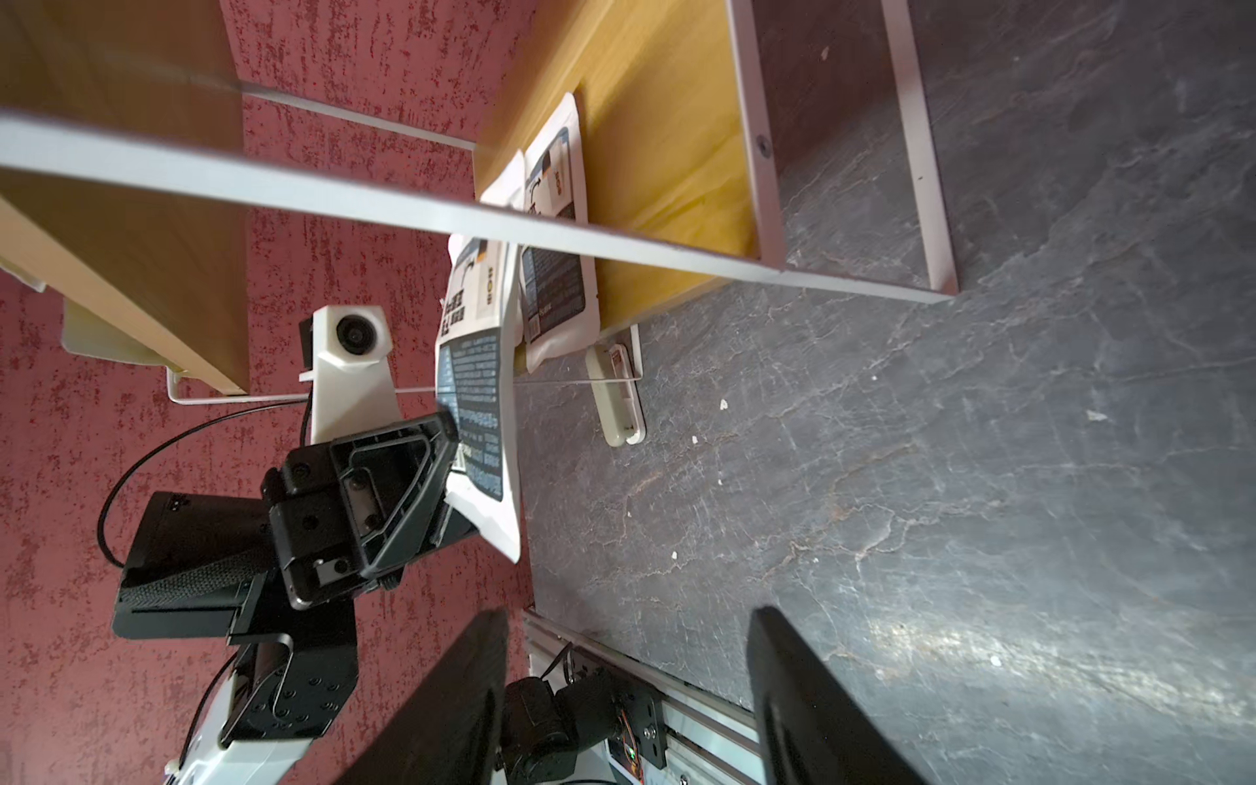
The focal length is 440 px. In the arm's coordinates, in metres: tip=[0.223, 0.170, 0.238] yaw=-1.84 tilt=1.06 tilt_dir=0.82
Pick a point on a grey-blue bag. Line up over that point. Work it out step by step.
Grey-blue bag: at (475, 379)
Spot straight below the gripper: (1014, 485)
Gap right in the picture ≈ -0.083 m
Gap up in the picture ≈ 0.049 m
Picture right, in the arm's axes = (cos(yaw), sin(yaw)) = (cos(-1.84), sin(-1.84)) = (-0.266, -0.964)
Picture up, in the arm's axes = (-sin(yaw), cos(yaw)) = (0.964, -0.266)
Move = gap right × picture right + gap up × picture up = -0.083 × (-0.266, -0.964) + 0.049 × (0.964, -0.266) = (0.069, 0.067) m
Target = tip + move = (0.223, 0.170) + (0.069, 0.067) = (0.292, 0.237) m
Distance to move = √(0.069² + 0.067²) = 0.096 m
Lined up to begin with (within 0.02 m)? 0.096 ≥ 0.02, so no
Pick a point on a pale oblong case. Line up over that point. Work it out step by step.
Pale oblong case: at (615, 393)
Spot straight below the gripper: (1014, 485)
Gap right in the picture ≈ -0.316 m
Gap up in the picture ≈ 0.026 m
Picture right, in the arm's axes = (cos(yaw), sin(yaw)) = (cos(-1.84), sin(-1.84)) = (-0.266, -0.964)
Picture up, in the arm's axes = (-sin(yaw), cos(yaw)) = (0.964, -0.266)
Move = gap right × picture right + gap up × picture up = -0.316 × (-0.266, -0.964) + 0.026 × (0.964, -0.266) = (0.109, 0.298) m
Target = tip + move = (0.223, 0.170) + (0.109, 0.298) = (0.332, 0.468) m
Distance to move = √(0.109² + 0.298²) = 0.317 m
Lined up to begin with (within 0.02 m)? 0.317 ≥ 0.02, so no
